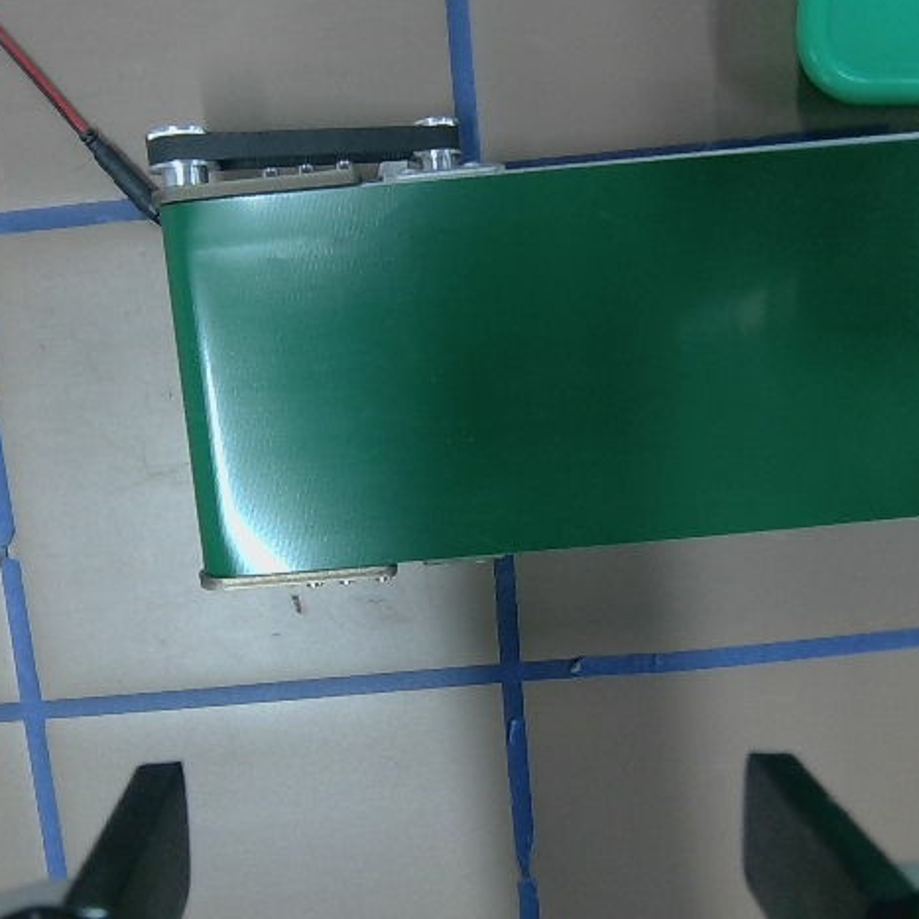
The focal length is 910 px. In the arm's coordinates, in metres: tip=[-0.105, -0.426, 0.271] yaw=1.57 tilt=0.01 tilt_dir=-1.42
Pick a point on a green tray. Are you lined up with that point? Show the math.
Green tray: pixel (882, 38)
Going straight down, the gripper lands at: (428, 534)
Error right in the image ≈ 0.205 m
Error up in the image ≈ 0.204 m
Image right, in the arm's axes = (cos(yaw), sin(yaw)) = (cos(1.57), sin(1.57)) = (0.001, 1.000)
Image up, in the arm's axes = (-sin(yaw), cos(yaw)) = (-1.000, 0.001)
Move = error right · image right + error up · image up = 0.205 · (0.001, 1.000) + 0.204 · (-1.000, 0.001) = (-0.204, 0.205) m
Target = tip + move = (-0.105, -0.426) + (-0.204, 0.205) = (-0.309, -0.221) m
Length of the move = √((-0.204)² + 0.205²) = 0.289 m
Lined up (within 0.02 m)? 0.289 ≥ 0.02, so no
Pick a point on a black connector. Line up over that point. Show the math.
Black connector: pixel (130, 180)
Going straight down, the gripper lands at: (428, 534)
Error right in the image ≈ -0.130 m
Error up in the image ≈ 0.153 m
Image right, in the arm's axes = (cos(yaw), sin(yaw)) = (cos(1.57), sin(1.57)) = (0.001, 1.000)
Image up, in the arm's axes = (-sin(yaw), cos(yaw)) = (-1.000, 0.001)
Move = error right · image right + error up · image up = -0.130 · (0.001, 1.000) + 0.153 · (-1.000, 0.001) = (-0.153, -0.130) m
Target = tip + move = (-0.105, -0.426) + (-0.153, -0.130) = (-0.258, -0.556) m
Length of the move = √((-0.153)² + (-0.130)²) = 0.201 m
Lined up before the move (within 0.02 m)? 0.201 ≥ 0.02, so no
